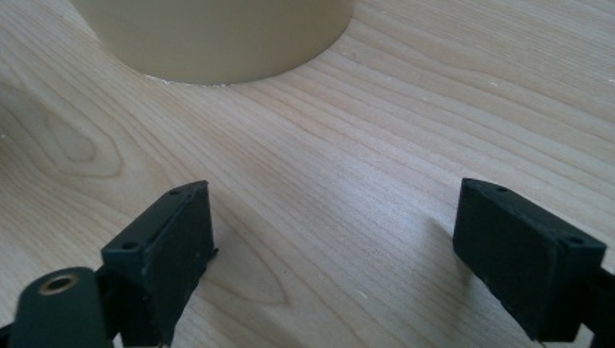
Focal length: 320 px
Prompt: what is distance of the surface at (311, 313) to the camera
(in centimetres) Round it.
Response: Around 9 cm.

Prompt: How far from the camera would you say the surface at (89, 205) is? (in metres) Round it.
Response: Somewhere near 0.11 m.

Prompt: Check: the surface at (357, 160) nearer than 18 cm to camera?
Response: Yes.

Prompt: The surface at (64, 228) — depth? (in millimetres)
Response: About 103 mm.

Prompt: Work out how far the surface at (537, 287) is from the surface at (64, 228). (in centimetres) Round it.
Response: Estimated: 13 cm.

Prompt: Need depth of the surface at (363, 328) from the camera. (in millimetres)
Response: It's about 89 mm away.

